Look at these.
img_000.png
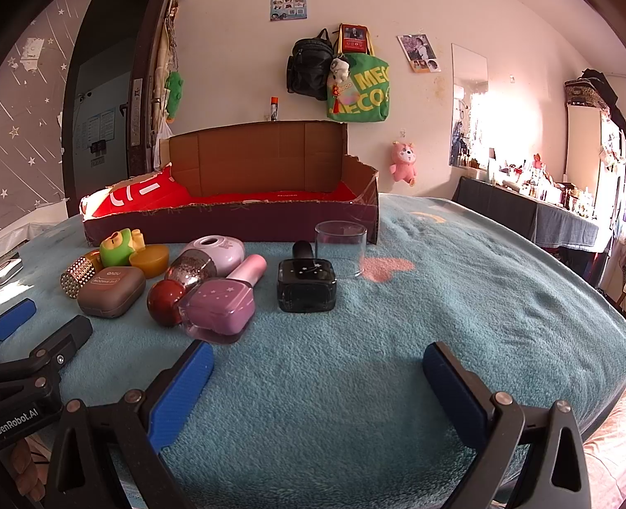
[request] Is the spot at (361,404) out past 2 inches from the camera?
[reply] Yes.
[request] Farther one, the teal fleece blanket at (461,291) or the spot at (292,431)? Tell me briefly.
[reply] It would be the teal fleece blanket at (461,291).
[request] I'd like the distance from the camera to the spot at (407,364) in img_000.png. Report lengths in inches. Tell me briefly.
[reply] I'd estimate 4.0 inches.
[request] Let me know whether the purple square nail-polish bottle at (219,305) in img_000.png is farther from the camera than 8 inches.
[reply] No.
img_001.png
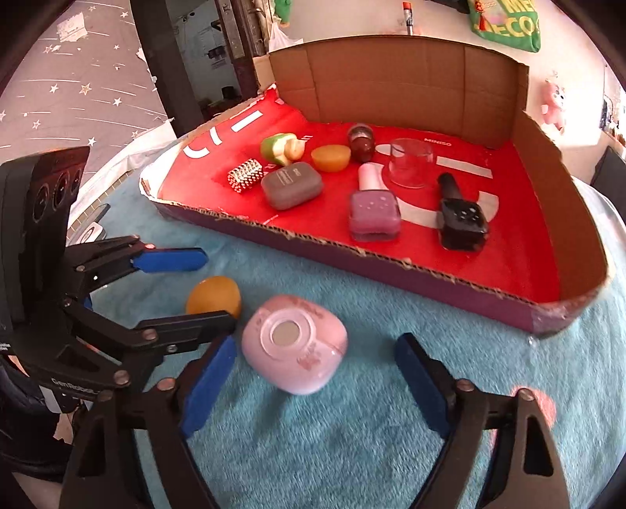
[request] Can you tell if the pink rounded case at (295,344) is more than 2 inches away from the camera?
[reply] Yes.
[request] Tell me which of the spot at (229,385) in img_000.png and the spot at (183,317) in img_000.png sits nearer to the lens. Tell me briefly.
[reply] The spot at (229,385) in img_000.png is nearer the lens.
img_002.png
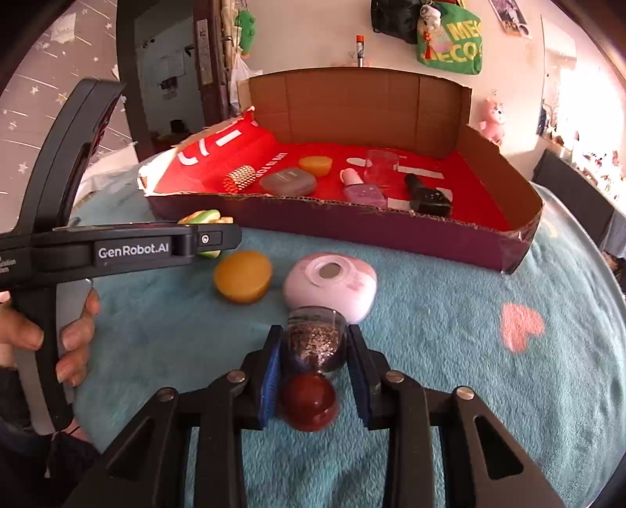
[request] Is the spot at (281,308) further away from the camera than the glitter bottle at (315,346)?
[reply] Yes.
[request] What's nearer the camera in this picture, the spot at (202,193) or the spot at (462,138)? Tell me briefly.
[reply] The spot at (202,193) is closest.
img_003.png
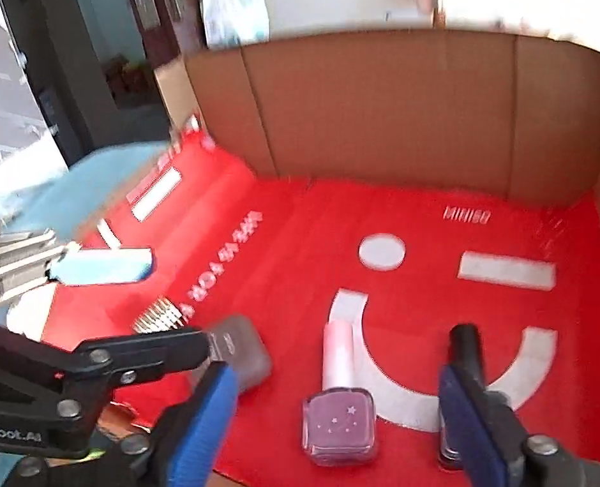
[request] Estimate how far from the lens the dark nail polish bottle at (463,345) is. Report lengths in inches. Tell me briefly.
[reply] It's about 7.1 inches away.
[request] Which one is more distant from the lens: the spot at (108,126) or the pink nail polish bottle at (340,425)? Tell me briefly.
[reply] The spot at (108,126) is farther.
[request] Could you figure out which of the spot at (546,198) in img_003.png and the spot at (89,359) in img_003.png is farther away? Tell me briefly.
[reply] It would be the spot at (546,198) in img_003.png.
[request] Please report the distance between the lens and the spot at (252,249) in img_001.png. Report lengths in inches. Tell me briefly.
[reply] Looks like 6.9 inches.
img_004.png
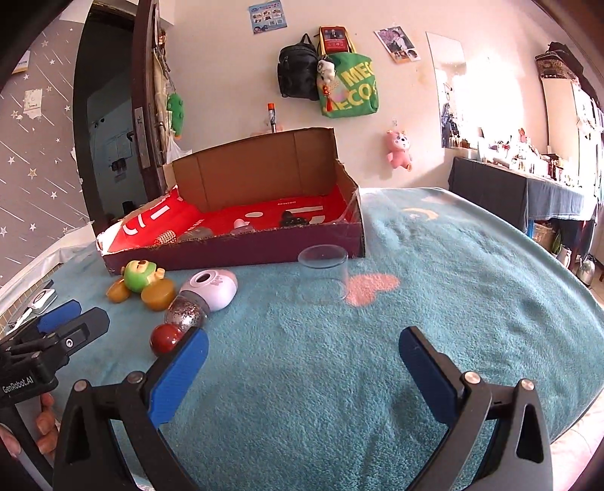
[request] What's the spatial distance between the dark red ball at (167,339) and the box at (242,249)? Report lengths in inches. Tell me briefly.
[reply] Best guess: 4.7 inches.
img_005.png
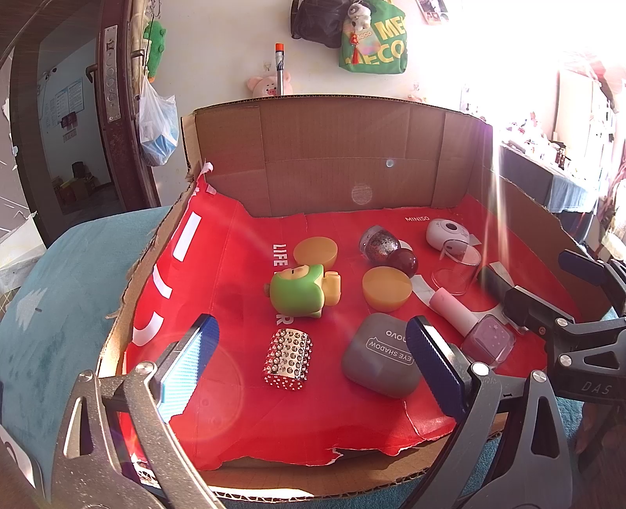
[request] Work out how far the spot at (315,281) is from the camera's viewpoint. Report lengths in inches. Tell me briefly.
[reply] Around 5.8 inches.
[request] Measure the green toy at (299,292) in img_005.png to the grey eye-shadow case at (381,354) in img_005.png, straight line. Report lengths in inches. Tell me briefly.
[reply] 2.4 inches or so.
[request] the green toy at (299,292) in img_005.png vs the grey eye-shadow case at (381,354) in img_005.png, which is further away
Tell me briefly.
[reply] The green toy is the farther one.
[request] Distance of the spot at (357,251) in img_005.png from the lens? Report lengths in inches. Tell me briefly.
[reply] It's about 8.9 inches away.
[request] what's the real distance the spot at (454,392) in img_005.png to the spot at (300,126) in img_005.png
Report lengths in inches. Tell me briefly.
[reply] ~9.6 inches
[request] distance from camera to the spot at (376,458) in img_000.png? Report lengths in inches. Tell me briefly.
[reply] About 2.4 inches from the camera.
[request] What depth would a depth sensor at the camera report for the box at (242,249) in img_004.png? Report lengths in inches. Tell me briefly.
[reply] About 8.8 inches from the camera.
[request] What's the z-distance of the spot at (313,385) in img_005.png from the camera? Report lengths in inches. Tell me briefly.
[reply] Depth: 4.9 inches.
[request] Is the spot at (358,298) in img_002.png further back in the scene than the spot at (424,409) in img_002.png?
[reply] Yes.
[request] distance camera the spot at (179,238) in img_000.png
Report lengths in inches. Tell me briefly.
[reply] Somewhere near 9.3 inches.
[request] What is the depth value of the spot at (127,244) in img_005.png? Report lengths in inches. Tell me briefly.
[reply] 9.7 inches from the camera.
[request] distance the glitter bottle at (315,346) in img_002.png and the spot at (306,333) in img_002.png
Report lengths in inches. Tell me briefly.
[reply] Approximately 0.3 inches.
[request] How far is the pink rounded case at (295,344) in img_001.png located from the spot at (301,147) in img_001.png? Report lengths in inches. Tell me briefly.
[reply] About 7.9 inches, straight-line.
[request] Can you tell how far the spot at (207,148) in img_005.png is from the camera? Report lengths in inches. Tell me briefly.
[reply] The camera is 8.6 inches from the spot at (207,148) in img_005.png.
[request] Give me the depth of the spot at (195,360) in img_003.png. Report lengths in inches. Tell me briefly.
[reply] Looks like 5.7 inches.
